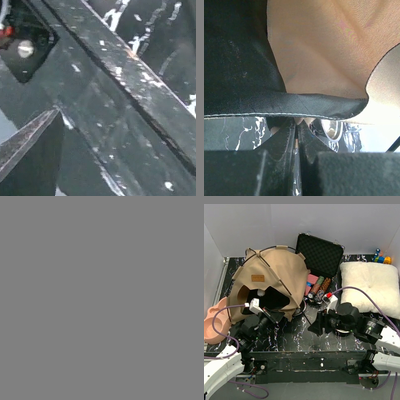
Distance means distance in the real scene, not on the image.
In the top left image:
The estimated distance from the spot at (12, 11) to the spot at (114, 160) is 21.1 cm.
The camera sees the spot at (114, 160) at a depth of 40.7 cm.
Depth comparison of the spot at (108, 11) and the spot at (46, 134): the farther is the spot at (108, 11).
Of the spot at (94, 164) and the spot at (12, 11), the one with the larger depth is the spot at (12, 11).
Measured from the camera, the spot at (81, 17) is 43.9 cm away.
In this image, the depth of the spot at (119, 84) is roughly 40.9 cm.
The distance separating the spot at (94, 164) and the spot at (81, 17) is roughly 14.7 cm.
